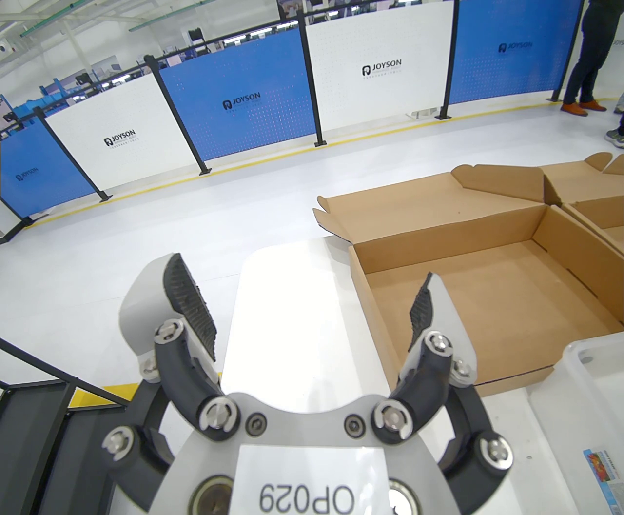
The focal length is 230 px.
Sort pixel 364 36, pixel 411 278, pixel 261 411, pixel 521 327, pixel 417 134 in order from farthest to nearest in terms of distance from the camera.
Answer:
pixel 417 134, pixel 364 36, pixel 411 278, pixel 521 327, pixel 261 411

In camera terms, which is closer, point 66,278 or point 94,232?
point 66,278

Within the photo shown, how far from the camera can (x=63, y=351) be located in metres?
1.20

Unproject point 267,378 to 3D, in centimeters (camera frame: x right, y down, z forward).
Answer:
(-4.4, 14.1, 28.2)

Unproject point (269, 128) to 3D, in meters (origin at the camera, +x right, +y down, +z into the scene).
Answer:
(-0.339, -1.359, 2.327)

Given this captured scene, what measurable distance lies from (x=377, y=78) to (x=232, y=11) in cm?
251.8

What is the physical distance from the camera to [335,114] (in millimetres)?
2339

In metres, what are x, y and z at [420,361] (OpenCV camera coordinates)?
(0.040, 0.034, 0.079)

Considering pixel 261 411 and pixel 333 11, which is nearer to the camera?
pixel 261 411

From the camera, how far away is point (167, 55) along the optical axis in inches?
71.42

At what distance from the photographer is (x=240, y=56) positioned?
187.9 cm

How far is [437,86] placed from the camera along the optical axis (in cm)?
218.7

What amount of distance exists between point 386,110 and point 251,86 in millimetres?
1359

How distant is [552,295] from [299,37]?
2.51 meters

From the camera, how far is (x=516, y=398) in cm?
22.4

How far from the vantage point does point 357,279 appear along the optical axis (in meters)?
0.31

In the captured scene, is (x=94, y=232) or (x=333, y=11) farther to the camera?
(x=94, y=232)

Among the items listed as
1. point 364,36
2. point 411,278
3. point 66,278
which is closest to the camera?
point 411,278

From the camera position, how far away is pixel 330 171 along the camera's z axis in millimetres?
2019

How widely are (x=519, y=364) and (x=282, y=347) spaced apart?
278 millimetres

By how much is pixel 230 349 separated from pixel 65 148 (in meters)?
2.94

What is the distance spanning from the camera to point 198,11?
291.5 cm

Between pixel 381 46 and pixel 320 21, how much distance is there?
563 mm
